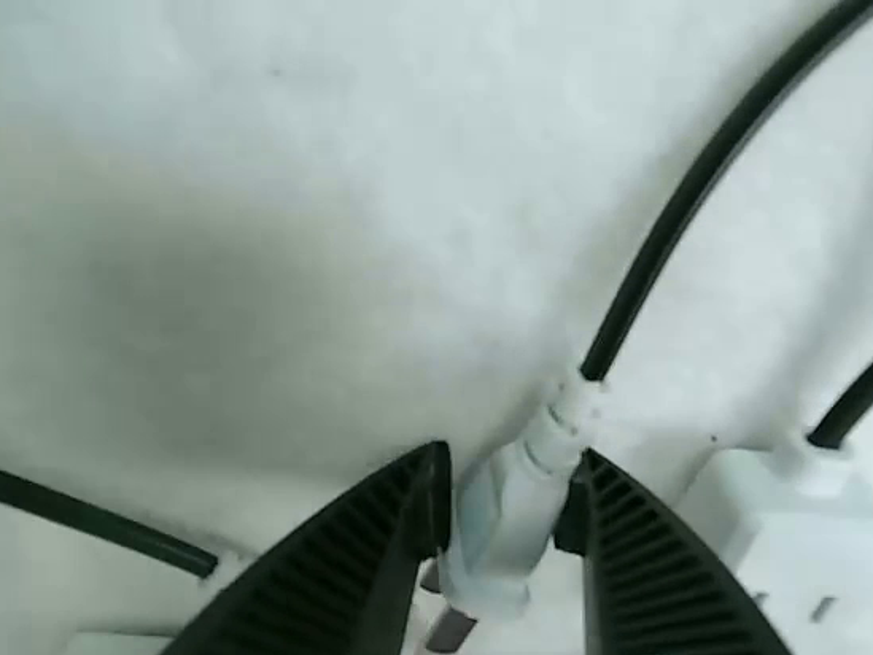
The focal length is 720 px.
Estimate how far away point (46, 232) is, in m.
0.093
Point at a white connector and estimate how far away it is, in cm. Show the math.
Pixel: (509, 504)
Edges: (467, 612), (558, 383)
Size in the image = sqrt((558 - 467)**2 + (612 - 383)**2) = 246 px
Real size ~ 4.1 cm
Distance = focal length * real size / size in the image = 720 * 4.1 / 246 = 12.0 cm
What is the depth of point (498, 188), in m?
0.092
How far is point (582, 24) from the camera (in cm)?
8.0
